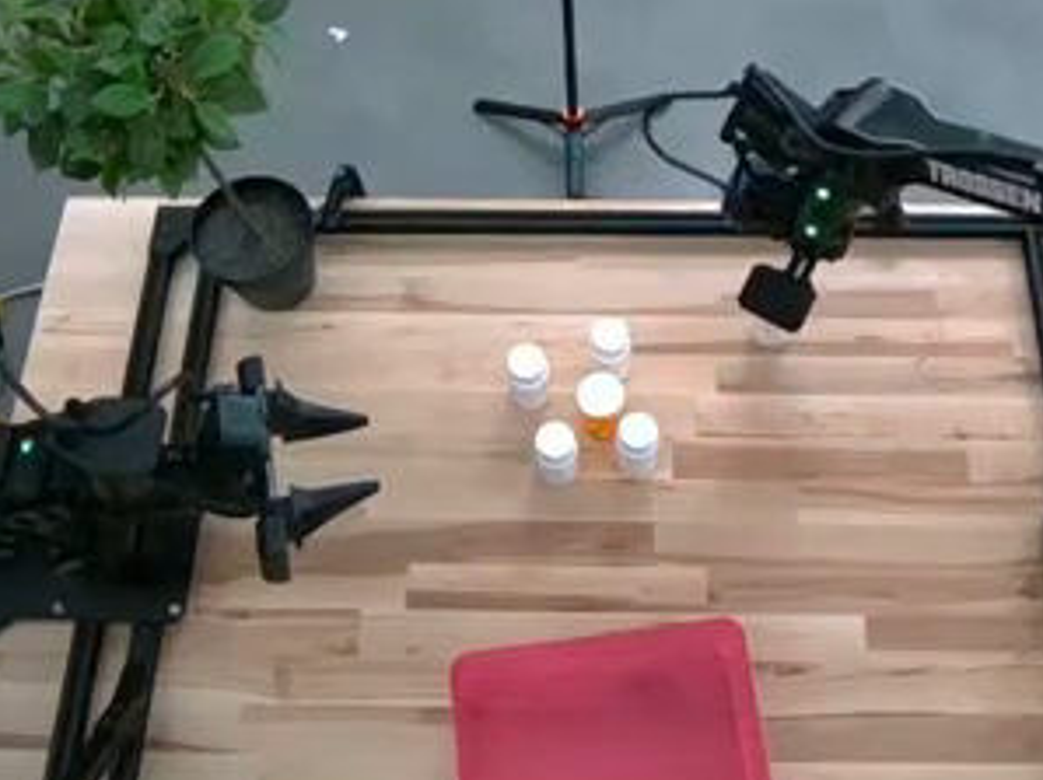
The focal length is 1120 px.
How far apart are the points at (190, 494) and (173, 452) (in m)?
0.035
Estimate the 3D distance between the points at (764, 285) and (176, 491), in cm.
51.0
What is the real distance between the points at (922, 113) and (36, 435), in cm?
69.5
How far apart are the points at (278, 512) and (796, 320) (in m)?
0.460
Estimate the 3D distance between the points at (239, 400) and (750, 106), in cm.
46.3
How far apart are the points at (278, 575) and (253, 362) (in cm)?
17.6
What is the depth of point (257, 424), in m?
0.817
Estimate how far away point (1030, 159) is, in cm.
75.7
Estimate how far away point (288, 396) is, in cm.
89.3
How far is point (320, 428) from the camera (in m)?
0.926
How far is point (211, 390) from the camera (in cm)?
82.9
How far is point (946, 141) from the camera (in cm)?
79.3
